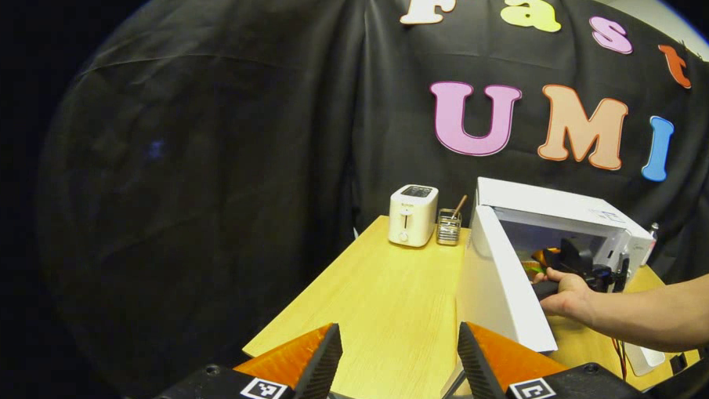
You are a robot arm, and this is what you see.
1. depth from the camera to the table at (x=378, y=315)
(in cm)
43.4
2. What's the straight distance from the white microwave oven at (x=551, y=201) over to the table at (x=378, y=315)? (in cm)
46.3
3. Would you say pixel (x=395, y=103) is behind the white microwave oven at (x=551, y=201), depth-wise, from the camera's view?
Yes.
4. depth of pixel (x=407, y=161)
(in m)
0.896
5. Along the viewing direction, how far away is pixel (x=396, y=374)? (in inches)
11.6
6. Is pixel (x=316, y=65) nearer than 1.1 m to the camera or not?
Yes.
